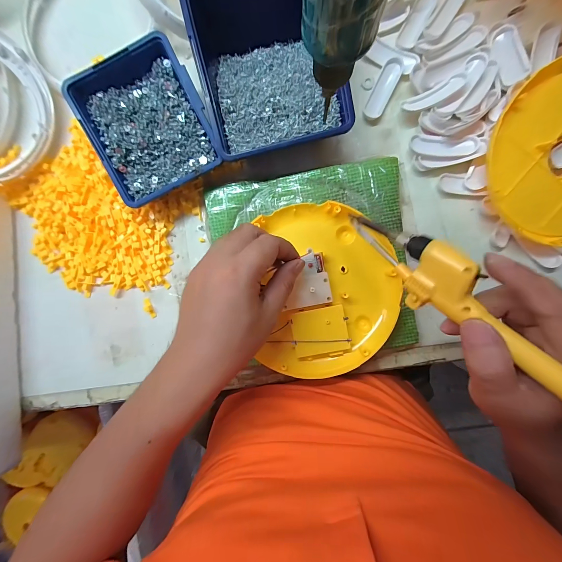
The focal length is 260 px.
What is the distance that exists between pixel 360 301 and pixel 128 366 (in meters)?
0.30

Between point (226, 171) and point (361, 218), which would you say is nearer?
point (361, 218)

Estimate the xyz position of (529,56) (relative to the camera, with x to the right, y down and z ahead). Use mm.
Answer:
(255, -229, 270)

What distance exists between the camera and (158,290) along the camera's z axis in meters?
0.33

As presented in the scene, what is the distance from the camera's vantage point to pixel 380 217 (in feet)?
0.99

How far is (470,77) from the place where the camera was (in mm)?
284

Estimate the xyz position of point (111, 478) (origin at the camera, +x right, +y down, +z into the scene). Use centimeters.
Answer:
(-13.1, 15.2, 20.4)

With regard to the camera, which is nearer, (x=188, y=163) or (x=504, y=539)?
(x=504, y=539)

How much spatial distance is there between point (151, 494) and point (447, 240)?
39.4cm

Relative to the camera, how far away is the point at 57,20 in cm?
33.6

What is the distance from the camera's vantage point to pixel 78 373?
0.34 meters

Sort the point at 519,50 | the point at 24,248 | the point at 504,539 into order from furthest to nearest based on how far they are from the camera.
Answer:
the point at 24,248
the point at 519,50
the point at 504,539

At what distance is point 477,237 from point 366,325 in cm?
16.6

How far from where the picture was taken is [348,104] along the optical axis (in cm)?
26.5

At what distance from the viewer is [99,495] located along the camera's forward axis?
0.20 metres

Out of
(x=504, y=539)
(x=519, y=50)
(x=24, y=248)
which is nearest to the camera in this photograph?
(x=504, y=539)

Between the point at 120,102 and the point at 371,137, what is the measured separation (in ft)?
0.94

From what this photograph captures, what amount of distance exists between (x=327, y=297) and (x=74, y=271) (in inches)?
12.30

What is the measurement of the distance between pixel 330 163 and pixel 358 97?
79 millimetres

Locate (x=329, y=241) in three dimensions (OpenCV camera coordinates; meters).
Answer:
(0.054, -0.044, 0.297)

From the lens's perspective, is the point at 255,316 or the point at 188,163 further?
the point at 188,163

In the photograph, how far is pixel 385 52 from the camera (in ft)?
1.01

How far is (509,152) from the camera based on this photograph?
278 mm
